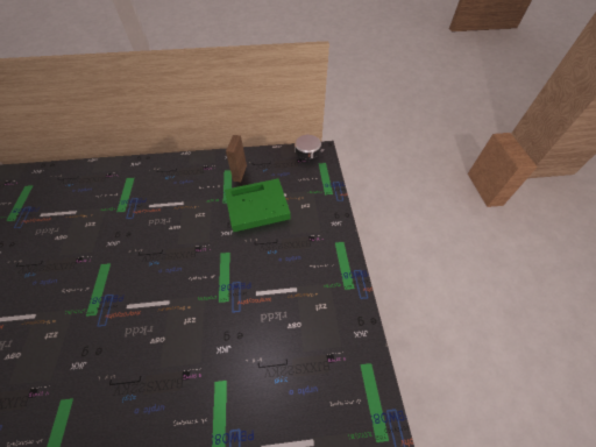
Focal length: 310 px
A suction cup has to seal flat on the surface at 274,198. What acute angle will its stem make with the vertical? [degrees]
0°
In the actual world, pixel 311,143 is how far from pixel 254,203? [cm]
28.8cm
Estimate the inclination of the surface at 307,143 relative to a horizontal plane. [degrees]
1°
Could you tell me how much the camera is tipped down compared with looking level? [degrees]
55°
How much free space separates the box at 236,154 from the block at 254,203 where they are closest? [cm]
4.2cm
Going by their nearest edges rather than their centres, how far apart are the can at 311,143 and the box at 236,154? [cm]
16.4cm
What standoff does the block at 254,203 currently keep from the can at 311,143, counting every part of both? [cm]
13.2cm
